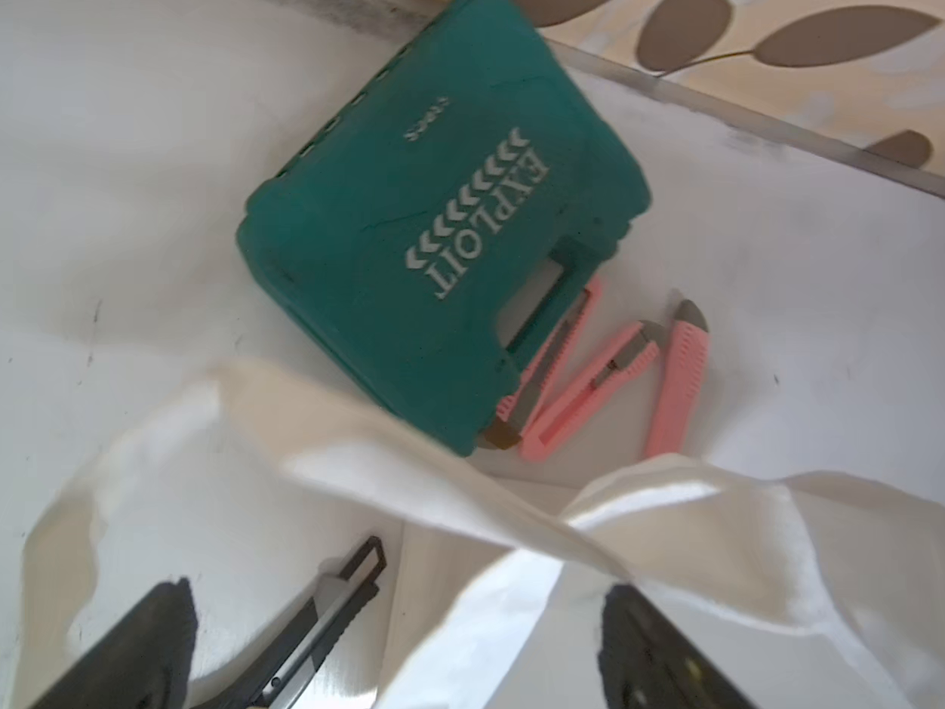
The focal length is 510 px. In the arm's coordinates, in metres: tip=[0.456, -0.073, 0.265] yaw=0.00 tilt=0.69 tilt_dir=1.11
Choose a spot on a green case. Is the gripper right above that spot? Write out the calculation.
Green case: at (467, 173)
Going straight down, the gripper lands at: (267, 460)
Error right in the image: about 0.112 m
Error up in the image: about 0.168 m
Image right, in the arm's axes = (cos(yaw), sin(yaw)) = (cos(0.00), sin(0.00)) = (1.000, 0.000)
Image up, in the arm's axes = (-sin(yaw), cos(yaw)) = (0.000, 1.000)
Move = error right * image right + error up * image up = 0.112 * (1.000, 0.000) + 0.168 * (0.000, 1.000) = (0.112, 0.168) m
Goal = tip + move = (0.456, -0.073) + (0.112, 0.168) = (0.568, 0.095) m
Length of the move = sqrt(0.112^2 + 0.168^2) = 0.202 m
Lined up (within 0.02 m)? 0.202 >= 0.02, so no
